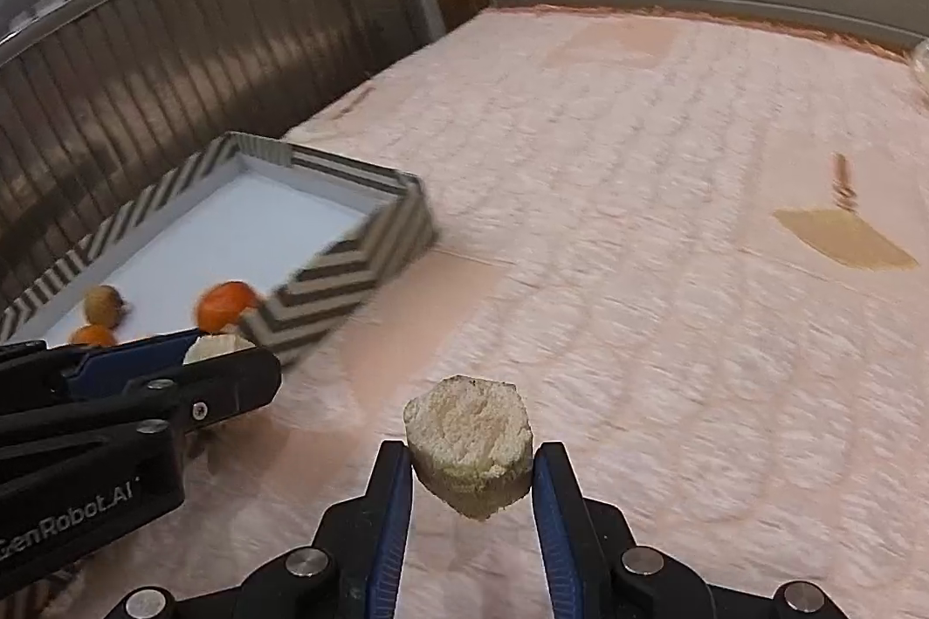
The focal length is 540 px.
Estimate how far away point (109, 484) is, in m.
0.088
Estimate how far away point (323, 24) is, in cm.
57.4
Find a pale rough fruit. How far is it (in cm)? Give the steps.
Location: (469, 429)
Edge pixels: (454, 376), (489, 516)
Size in the image = sqrt((489 - 454)^2 + (516 - 376)^2) = 144 px
True size: about 3.4 cm
Depth = focal length * true size / size in the image = 540 * 3.4 / 144 = 12.8 cm
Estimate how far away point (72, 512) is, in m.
0.079
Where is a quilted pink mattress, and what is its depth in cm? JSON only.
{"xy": [615, 146], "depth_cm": 29.5}
